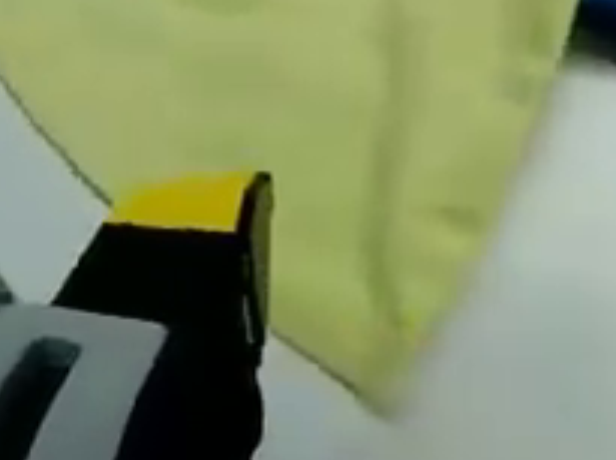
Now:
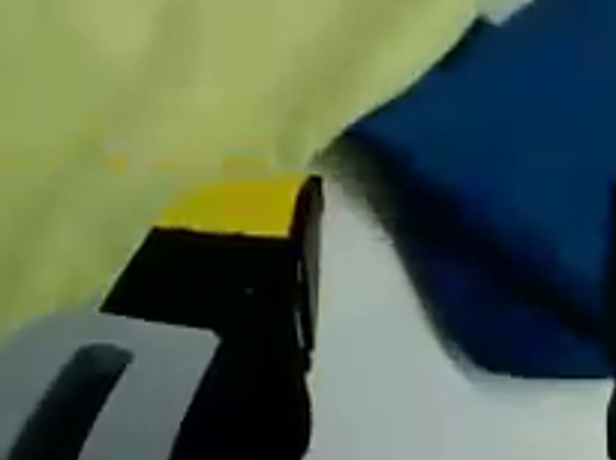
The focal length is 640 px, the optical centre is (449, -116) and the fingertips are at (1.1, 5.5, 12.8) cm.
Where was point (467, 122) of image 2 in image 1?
out of view
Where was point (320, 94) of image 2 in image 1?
[540, 5]
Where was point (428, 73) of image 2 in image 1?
out of view
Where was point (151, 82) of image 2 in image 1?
[400, 93]
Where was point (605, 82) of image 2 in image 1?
out of view
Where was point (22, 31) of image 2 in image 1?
[264, 119]
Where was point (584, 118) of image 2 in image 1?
out of view
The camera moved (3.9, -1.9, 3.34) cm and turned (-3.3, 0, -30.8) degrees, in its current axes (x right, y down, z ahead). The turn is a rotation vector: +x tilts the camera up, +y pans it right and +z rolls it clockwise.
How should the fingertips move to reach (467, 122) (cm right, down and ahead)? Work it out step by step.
Same point in image 1: out of view, so can't triangulate
Depth by eye: about 15.7 cm
Right of the camera: about 0.5 cm
Down from the camera: about 6.1 cm
Offset = (right, down, depth) - fingertips = (0.5, 6.1, 15.7) - (1.1, 5.5, 12.8) = (-0.6, 0.6, 2.9) cm
Would the fingertips close on that exact spot? no
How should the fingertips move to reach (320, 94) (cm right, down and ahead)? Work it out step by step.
Same point in image 1: (540, 5)
Lens distortion: significant, but it mostly cancels in the depth
With the camera's turn undone = (540, 5) rotated by (3.3, 0, 30.8) degrees = (475, -2)
Disparity in x = 475 - 320 = 155 px
Pixels from centre = 475 - 449 = 26 px
Depth = (focal length * move right - pixels from centre * move ahead) / disparity = (640 * 3.9 - 26 * 3.34) / 155 = (2496 - 86.84) / 155 = 2409.16 / 155 = 15.5 cm
Right of the camera: about -3.3 cm
Down from the camera: about 5.4 cm
Offset = (right, down, depth) - fingertips = (-3.3, 5.4, 15.5) - (1.1, 5.5, 12.8) = (-4.4, -0.1, 2.7) cm
Would the fingertips close on that exact spot? no
